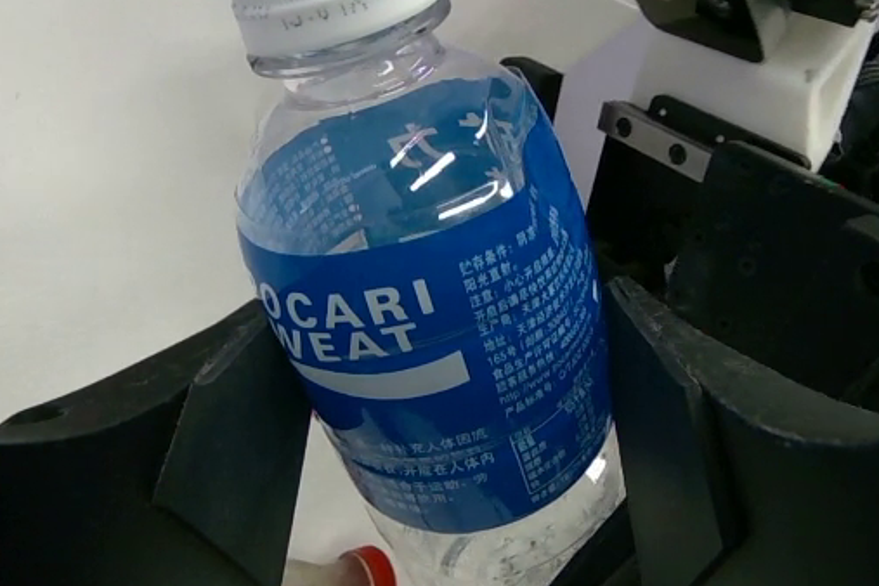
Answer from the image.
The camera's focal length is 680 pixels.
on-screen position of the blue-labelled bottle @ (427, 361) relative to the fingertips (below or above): below
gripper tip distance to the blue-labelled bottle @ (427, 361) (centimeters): 5
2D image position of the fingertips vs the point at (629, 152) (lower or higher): lower
